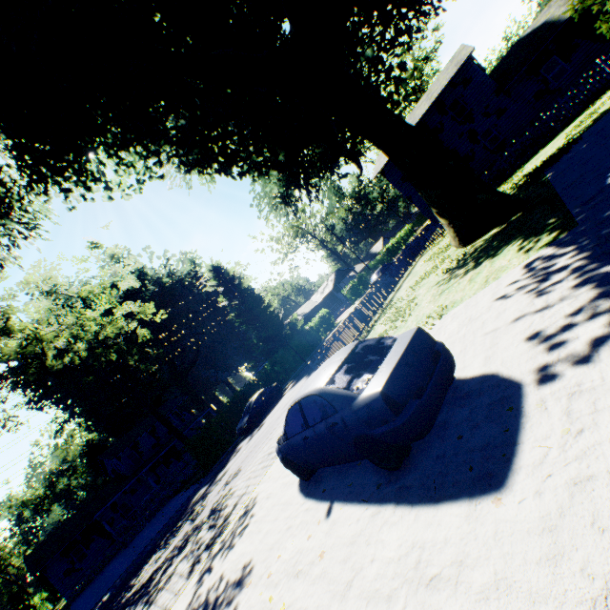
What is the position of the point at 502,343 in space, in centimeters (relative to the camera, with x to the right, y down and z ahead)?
(315, 61, 485)

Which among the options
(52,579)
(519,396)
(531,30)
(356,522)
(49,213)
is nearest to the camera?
(519,396)

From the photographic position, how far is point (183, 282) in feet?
169

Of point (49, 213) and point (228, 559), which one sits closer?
point (228, 559)

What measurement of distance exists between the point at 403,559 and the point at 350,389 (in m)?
1.99

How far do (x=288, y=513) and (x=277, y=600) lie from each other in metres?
2.00

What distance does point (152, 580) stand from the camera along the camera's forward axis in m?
10.7

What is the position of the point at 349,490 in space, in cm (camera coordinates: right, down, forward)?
(73, 307, 505)

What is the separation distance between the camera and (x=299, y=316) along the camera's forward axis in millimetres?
55719

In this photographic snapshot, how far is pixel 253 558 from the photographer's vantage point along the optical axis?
592cm

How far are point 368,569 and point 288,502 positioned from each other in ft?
12.2

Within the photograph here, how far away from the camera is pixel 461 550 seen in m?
2.72

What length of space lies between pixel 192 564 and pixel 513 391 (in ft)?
31.8

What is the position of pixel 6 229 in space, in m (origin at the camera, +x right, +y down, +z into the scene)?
(-12.21, -3.10, 12.46)

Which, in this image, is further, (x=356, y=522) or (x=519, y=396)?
(x=356, y=522)

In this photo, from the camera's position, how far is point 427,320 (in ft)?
30.0

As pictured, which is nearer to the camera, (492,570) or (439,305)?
(492,570)

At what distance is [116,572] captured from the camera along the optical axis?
20641mm

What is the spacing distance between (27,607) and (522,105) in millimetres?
63679

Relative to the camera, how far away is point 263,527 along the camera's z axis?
669 centimetres

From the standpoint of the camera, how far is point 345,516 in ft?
15.0

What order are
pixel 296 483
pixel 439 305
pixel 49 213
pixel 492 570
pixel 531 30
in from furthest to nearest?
pixel 531 30 > pixel 49 213 > pixel 439 305 > pixel 296 483 > pixel 492 570

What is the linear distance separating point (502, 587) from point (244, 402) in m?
27.8
